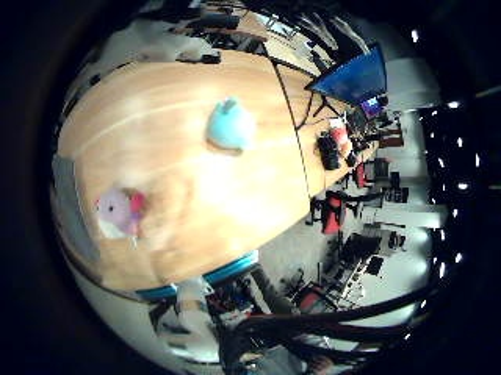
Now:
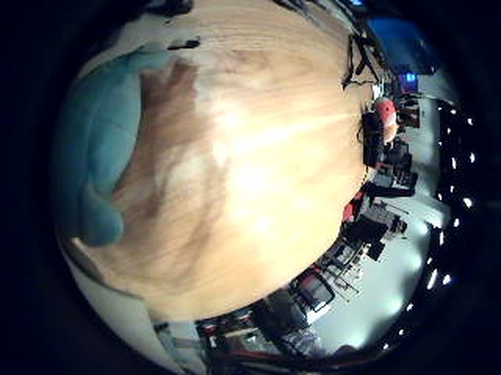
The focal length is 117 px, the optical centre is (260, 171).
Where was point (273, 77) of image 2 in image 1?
[267, 130]
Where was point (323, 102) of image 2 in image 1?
[283, 136]
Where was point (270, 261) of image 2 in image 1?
[268, 195]
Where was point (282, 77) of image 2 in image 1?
[269, 129]
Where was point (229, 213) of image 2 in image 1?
[255, 163]
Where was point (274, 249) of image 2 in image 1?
[269, 187]
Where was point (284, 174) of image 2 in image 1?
[270, 156]
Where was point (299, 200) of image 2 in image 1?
[277, 167]
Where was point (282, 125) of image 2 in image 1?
[269, 142]
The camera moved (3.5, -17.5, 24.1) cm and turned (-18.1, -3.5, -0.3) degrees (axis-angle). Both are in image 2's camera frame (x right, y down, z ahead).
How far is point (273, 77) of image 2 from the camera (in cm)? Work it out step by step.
In image 1: (267, 130)
Lens distortion: too large to triangulate
Depth by eye ≈ 8.5 cm
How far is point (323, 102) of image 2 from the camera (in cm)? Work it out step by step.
In image 1: (283, 136)
Lens distortion: too large to triangulate
Depth by eye ≈ 11.8 cm
